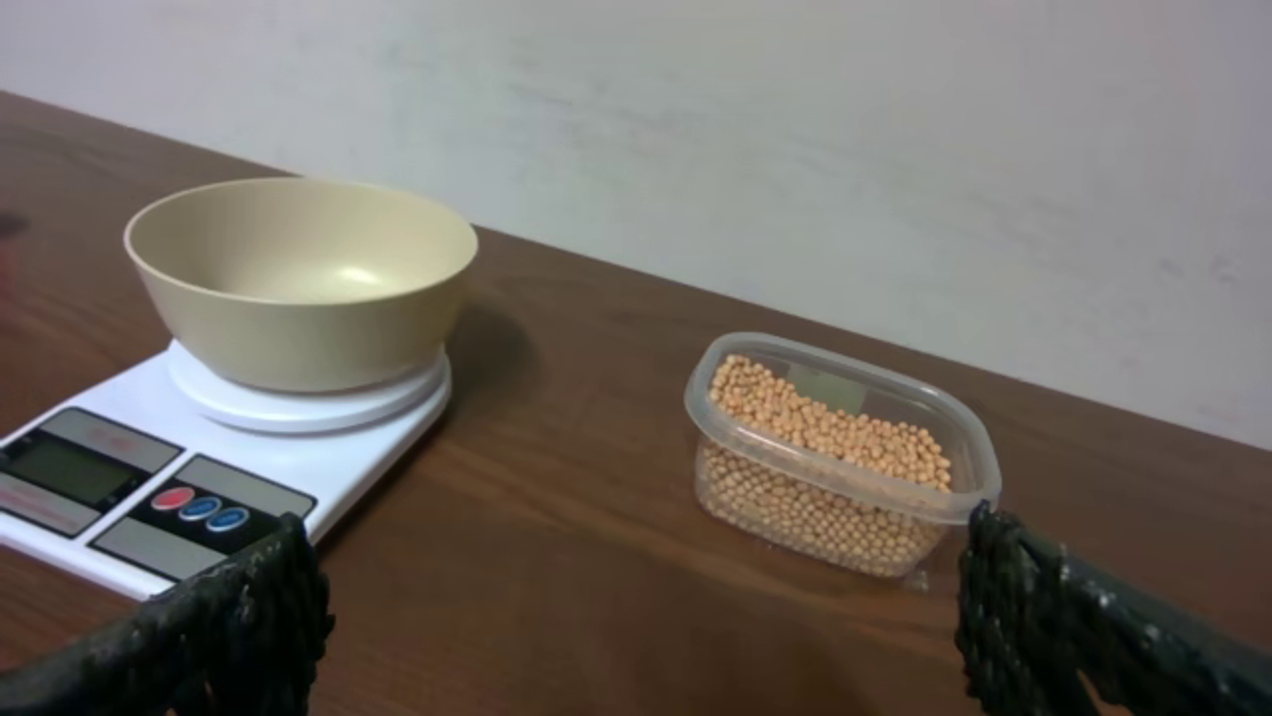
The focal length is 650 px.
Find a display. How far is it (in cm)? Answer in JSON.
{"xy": [54, 466], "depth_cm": 28.4}
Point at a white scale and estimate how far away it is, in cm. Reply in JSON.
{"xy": [156, 470], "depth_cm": 29.0}
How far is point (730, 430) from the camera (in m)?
0.309
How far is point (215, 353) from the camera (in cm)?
29.0
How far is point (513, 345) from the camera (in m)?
0.479
